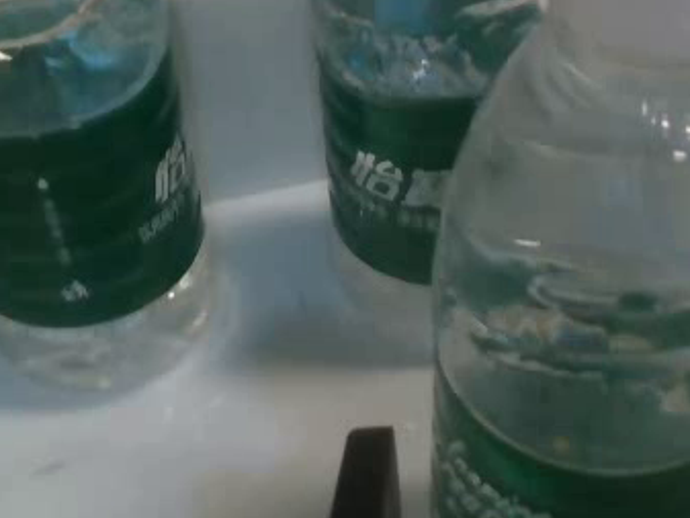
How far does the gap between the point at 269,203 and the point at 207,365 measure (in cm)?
6.3

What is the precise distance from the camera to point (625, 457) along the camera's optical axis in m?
0.199

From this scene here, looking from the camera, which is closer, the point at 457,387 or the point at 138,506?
the point at 457,387

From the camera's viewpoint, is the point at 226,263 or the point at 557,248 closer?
the point at 557,248

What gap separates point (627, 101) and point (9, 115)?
140 millimetres

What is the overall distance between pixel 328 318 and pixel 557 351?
0.541ft

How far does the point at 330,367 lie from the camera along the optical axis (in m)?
0.336

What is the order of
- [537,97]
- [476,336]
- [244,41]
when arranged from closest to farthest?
1. [537,97]
2. [476,336]
3. [244,41]

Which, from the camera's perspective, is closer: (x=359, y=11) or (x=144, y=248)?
(x=359, y=11)

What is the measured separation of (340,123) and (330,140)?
1.3 centimetres

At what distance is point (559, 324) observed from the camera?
18.4cm

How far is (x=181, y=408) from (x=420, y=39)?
0.411ft

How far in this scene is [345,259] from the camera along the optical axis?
0.328 m

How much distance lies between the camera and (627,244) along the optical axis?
17.4 cm

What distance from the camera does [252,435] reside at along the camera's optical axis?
1.056ft

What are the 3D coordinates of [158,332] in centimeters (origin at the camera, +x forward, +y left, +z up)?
(32.2, 4.7, -1.9)

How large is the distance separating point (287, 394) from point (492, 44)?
0.388 feet

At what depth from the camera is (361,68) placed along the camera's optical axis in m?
0.268

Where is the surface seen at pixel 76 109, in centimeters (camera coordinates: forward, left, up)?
(26.1, 5.5, 3.1)

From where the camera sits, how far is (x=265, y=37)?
13.36 inches

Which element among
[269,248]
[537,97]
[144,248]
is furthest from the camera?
[269,248]

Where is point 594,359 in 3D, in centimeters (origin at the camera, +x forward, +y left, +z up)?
(18.5, -3.8, -1.5)

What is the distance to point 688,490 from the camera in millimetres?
209
